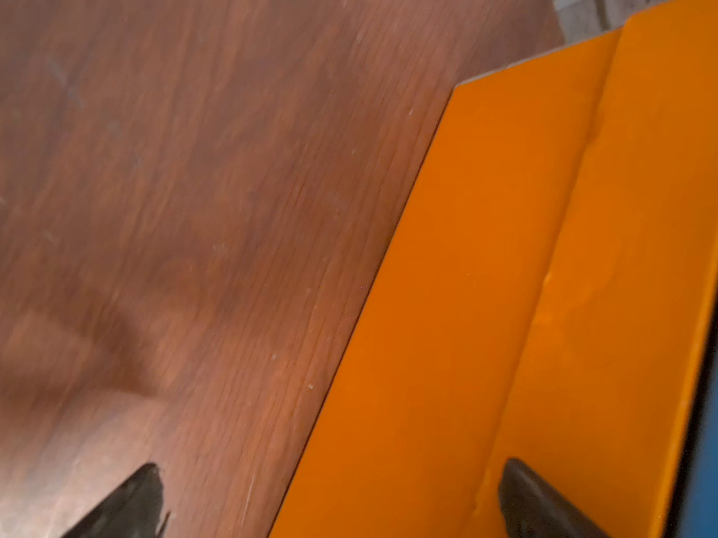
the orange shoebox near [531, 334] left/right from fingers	Right: 64 millimetres.
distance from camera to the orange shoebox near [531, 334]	112 millimetres.
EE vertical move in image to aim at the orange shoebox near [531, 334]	Up.
